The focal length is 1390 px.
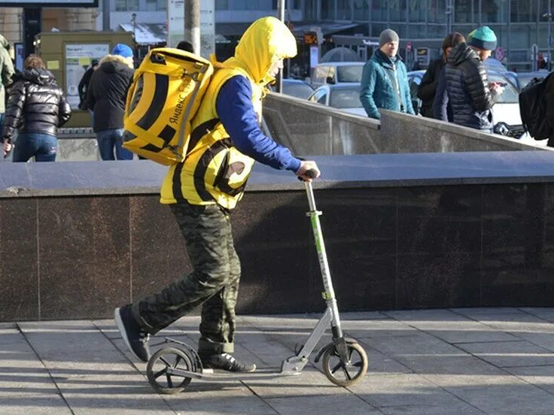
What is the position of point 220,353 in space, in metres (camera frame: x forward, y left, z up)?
(6.37, 0.26, -0.67)

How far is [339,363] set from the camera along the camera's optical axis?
20.6 ft

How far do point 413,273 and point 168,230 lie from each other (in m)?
1.47

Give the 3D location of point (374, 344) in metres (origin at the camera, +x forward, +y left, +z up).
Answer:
(7.23, -0.51, -0.72)

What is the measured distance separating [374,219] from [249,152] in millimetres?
2172

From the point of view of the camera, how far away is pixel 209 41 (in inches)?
690

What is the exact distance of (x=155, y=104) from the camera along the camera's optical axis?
5.99 metres

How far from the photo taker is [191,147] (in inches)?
241

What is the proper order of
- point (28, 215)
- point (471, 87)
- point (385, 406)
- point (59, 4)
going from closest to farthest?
point (385, 406) → point (28, 215) → point (471, 87) → point (59, 4)

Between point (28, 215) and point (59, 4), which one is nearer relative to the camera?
point (28, 215)

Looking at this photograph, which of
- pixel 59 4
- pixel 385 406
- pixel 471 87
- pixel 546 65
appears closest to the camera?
pixel 385 406

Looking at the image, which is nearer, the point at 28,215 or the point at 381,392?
the point at 381,392

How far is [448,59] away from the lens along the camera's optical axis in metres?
11.0

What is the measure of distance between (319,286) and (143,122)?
89.5 inches

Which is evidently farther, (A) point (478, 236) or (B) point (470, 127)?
(B) point (470, 127)

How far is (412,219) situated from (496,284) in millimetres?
666

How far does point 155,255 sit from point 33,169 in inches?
35.4

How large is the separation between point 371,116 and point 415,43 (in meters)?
63.6

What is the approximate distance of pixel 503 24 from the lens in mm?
74020

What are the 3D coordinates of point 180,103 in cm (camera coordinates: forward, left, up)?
(600, 42, 45)

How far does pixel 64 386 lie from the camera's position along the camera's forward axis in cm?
631

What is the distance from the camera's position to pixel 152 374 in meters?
6.15

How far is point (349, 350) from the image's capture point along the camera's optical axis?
6.31 m
